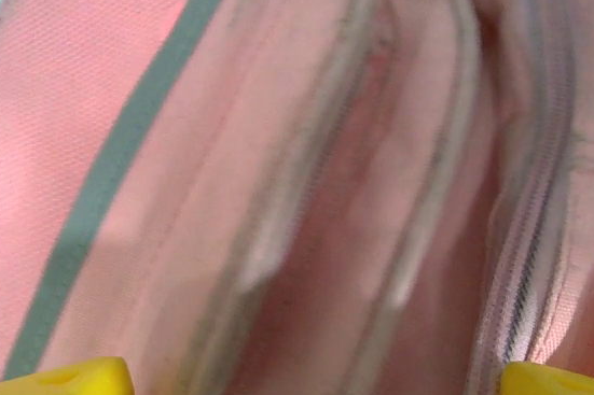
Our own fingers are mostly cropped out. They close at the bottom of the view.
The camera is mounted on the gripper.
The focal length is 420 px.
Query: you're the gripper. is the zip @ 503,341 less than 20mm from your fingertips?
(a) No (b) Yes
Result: (a) No
